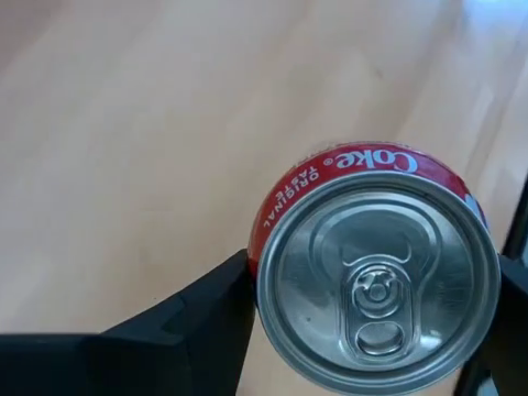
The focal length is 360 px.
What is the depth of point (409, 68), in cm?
37.9
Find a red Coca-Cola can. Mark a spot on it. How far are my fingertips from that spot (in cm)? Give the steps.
Where the fingertips would meet: at (350, 264), depth ≈ 11.0 cm
Red Coca-Cola can: at (374, 256), depth ≈ 8.0 cm
Ahead = object depth − fingertip depth = 8.0 − 11.0 = -3.0 cm
Right of the fingertips ≈ 0.3 cm
Down from the fingertips ≈ -0.7 cm
Distance = √(ahead² + right² + down²) = √((-3.0)² + 0.3² + (-0.7)²) = 3.1 cm
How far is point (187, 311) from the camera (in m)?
0.067
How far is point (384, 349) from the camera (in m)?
0.082
